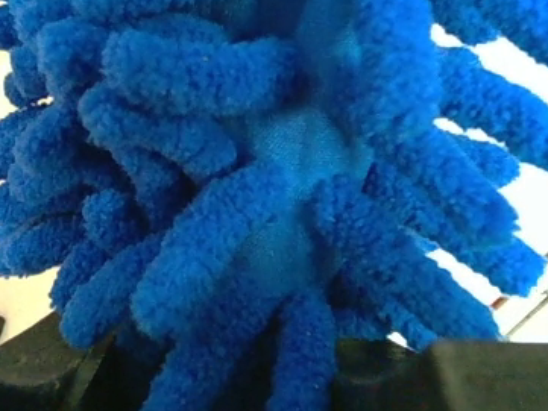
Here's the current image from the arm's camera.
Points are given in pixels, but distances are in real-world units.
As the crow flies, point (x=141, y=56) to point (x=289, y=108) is 0.9 in.
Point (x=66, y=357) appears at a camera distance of 2.9 in.
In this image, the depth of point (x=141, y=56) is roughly 2.9 in.
